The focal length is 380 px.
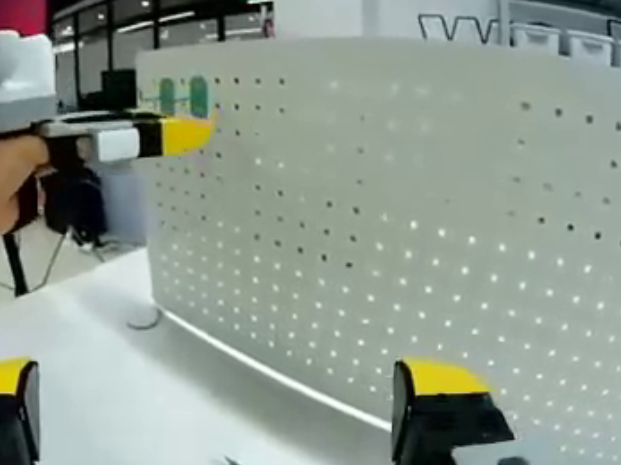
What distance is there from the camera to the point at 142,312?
0.520 metres

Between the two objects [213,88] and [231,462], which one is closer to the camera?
[231,462]

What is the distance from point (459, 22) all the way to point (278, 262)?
100.00 inches

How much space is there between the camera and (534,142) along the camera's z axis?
0.230 metres

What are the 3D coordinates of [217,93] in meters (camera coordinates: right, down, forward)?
(-0.090, -0.139, 0.351)

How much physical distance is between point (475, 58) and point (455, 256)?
14.9 centimetres

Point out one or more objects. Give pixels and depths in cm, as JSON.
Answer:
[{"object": "white table", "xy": [174, 437], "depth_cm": 33.2}]

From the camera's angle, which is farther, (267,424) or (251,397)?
(251,397)

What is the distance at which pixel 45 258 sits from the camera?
209.5 cm

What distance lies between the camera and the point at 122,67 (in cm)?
420.1

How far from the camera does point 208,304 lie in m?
0.460

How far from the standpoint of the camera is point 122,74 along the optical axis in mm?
2489

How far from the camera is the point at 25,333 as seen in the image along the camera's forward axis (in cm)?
41.5

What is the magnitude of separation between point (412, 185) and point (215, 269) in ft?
0.827

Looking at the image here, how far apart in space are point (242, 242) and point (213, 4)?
3977mm

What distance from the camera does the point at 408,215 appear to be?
298 millimetres

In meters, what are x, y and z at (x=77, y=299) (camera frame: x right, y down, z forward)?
(-0.364, 0.119, 0.518)

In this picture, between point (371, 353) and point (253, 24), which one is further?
point (253, 24)
